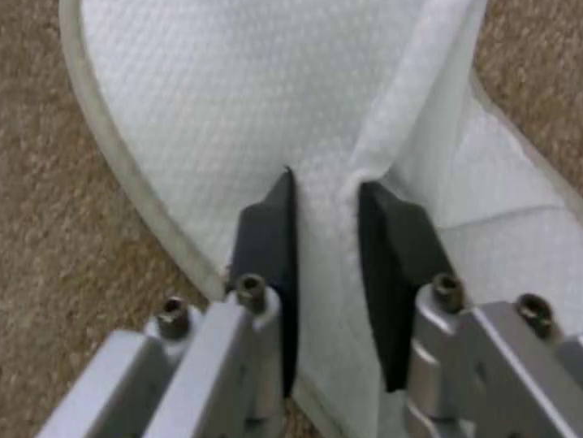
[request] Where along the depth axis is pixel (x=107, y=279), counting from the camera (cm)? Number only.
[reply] 12.6
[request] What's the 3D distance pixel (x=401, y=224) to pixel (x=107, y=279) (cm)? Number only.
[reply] 9.2
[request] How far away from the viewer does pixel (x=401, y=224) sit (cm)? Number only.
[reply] 10.1
